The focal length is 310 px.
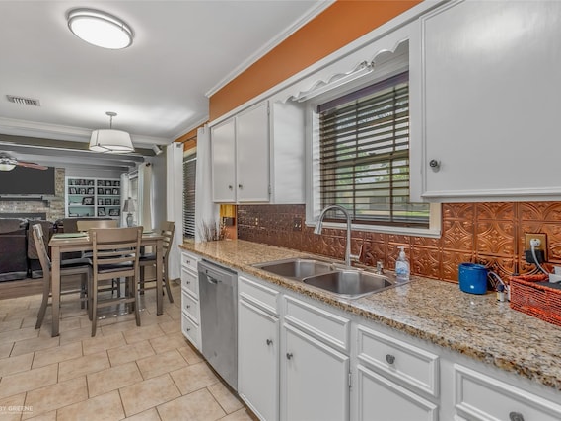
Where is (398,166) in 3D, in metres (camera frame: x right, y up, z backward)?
(0.70, 0.26, -1.83)

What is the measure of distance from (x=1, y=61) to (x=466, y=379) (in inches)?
157

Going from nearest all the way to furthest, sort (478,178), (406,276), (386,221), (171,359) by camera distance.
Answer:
(478,178), (406,276), (386,221), (171,359)

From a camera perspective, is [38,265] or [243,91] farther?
[38,265]

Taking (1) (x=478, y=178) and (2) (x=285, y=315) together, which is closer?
(1) (x=478, y=178)

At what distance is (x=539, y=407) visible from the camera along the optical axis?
2.40 ft

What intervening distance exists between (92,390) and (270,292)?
5.13 ft

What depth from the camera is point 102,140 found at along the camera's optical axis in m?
3.76

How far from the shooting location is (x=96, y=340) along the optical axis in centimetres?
288

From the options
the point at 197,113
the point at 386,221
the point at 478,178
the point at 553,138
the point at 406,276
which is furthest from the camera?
the point at 197,113

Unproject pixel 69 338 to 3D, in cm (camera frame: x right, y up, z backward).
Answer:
(-204, -124, -292)

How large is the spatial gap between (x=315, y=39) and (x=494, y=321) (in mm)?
1888

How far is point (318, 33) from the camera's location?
201 cm

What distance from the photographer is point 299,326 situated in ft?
4.81

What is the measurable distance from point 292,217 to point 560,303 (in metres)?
1.81

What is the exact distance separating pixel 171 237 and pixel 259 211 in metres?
1.64

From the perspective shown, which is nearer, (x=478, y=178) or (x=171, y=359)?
(x=478, y=178)

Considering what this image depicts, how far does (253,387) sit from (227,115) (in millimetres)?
2229

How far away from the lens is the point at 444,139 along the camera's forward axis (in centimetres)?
121

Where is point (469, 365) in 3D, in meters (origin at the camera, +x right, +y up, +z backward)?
(0.53, -0.43, -0.86)

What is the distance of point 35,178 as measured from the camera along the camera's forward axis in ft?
27.8

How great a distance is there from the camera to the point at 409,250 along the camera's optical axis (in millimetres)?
1670

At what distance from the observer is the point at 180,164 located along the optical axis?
4.91 m
